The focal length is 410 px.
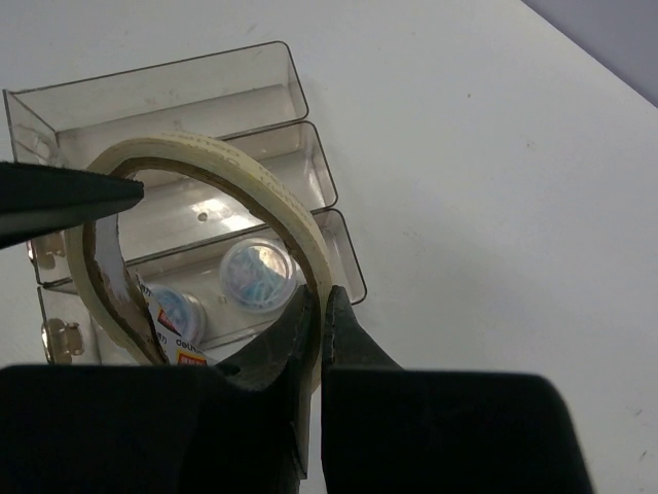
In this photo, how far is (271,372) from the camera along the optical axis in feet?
0.239

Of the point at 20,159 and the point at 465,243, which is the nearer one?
the point at 20,159

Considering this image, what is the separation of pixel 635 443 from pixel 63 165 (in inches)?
22.75

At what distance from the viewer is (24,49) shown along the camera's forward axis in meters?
0.380

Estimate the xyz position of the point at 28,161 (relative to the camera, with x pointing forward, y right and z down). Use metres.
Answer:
(0.308, -0.238, -0.065)

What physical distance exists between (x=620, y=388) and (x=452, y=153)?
0.274 m

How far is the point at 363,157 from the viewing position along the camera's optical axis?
1.298 feet

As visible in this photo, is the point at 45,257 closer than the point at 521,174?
Yes

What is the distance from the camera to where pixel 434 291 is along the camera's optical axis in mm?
376

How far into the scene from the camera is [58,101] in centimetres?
33.7

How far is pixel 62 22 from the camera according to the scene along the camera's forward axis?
39.0 centimetres

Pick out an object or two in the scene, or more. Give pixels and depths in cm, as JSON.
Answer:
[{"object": "cream masking-tape roll", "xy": [257, 180], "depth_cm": 10.9}]

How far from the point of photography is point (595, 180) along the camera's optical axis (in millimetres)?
419

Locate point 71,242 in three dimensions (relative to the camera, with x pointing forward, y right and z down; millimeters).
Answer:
(123, -82, -1)

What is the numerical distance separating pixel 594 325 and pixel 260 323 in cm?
31.7

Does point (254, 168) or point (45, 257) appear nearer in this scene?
point (254, 168)

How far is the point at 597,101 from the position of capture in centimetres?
43.9

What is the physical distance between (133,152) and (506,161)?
1.266 ft
